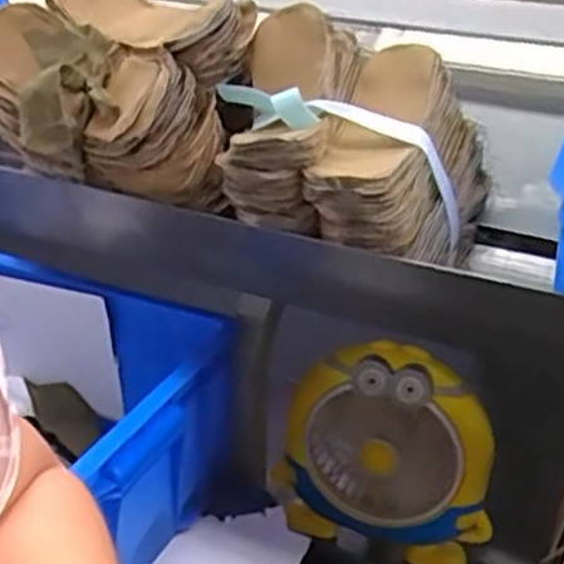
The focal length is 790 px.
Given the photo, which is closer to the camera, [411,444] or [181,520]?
[181,520]

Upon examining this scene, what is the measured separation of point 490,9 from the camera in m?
0.860

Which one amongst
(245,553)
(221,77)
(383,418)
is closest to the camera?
(221,77)

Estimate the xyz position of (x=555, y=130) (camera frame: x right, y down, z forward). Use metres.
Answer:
(0.275, -0.152, 0.800)

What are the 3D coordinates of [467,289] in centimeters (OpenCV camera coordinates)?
(13.7, 0.6, 58.4)

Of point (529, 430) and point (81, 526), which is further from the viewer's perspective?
point (529, 430)

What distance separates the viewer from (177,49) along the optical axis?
2.048 ft

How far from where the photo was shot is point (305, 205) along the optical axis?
0.609 m

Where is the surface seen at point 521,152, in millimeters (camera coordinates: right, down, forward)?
(251, -135, 834)

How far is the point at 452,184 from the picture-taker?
66.3 centimetres

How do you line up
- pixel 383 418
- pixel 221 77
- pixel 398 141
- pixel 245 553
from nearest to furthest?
pixel 398 141, pixel 221 77, pixel 245 553, pixel 383 418

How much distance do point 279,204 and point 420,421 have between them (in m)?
0.353

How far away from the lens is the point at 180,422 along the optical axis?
0.724 meters

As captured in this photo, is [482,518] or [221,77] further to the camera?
[482,518]

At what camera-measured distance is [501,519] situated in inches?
37.10

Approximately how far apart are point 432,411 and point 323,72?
0.378 metres

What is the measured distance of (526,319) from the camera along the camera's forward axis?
0.577m

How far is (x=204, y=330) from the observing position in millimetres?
805

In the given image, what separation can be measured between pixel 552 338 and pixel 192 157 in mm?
309

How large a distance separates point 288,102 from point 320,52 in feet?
0.276

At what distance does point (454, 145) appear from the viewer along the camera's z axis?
672mm

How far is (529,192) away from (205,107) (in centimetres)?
31.6

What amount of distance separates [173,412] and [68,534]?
0.374 metres
